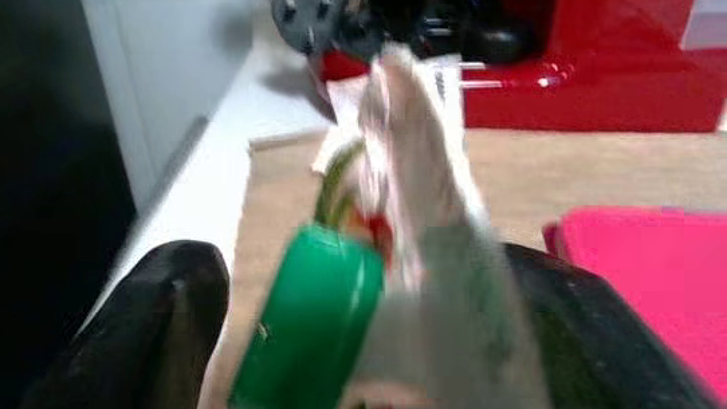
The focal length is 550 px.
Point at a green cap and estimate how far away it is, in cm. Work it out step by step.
Location: (295, 369)
Edges: (261, 316), (357, 354)
Size in pixels = √((357 − 261)² + (354 − 316)²) = 103 px
Real size ≈ 1.9 cm
Distance = focal length × real size / size in pixels = 550 × 1.9 / 103 = 10.1 cm
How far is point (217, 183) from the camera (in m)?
0.307
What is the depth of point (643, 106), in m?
0.301
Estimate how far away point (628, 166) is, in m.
0.286
